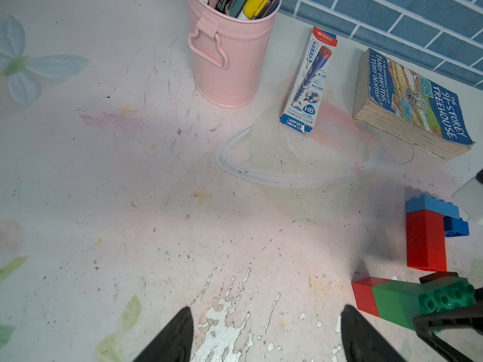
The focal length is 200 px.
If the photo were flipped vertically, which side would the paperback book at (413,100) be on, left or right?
right

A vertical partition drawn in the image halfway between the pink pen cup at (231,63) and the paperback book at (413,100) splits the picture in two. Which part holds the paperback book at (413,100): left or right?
right

